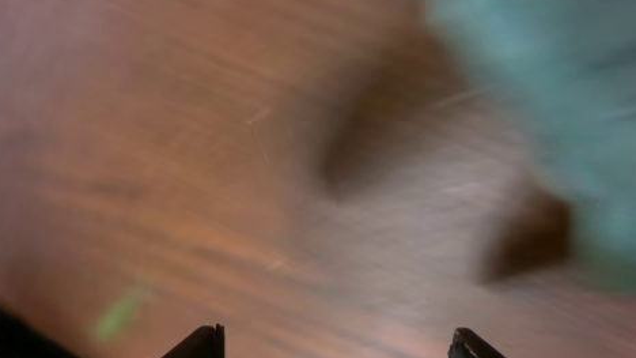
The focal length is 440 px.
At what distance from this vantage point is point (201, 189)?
5.14 inches

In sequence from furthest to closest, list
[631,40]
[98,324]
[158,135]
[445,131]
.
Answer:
1. [98,324]
2. [158,135]
3. [445,131]
4. [631,40]

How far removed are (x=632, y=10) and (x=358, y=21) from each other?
1.67 inches

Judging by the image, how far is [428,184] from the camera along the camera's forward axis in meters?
0.093

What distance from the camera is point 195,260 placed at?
0.155m

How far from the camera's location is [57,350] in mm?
275

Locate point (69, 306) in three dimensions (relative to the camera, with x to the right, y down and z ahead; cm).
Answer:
(-13.5, 7.0, 24.2)

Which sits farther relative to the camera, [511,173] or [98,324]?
[98,324]

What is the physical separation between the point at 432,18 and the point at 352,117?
2.6 centimetres

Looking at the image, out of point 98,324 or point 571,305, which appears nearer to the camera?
point 571,305

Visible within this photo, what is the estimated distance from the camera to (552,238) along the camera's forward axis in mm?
86

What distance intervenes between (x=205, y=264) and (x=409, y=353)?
74mm

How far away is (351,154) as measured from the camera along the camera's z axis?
98 mm

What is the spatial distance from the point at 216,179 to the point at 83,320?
0.580 ft

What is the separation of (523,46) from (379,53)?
0.98 inches

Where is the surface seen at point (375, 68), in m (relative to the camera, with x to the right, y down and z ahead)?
(0.011, -0.021, 0.084)

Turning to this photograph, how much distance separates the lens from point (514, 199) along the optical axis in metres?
0.085

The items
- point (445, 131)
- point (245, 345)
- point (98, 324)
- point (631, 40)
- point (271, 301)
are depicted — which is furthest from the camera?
point (98, 324)

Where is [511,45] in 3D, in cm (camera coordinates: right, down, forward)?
(3.2, -2.2, 7.1)

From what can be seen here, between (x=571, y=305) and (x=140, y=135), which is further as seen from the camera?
(x=140, y=135)

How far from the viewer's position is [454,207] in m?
0.093

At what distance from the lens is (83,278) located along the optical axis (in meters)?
0.213

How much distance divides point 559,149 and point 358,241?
0.174ft
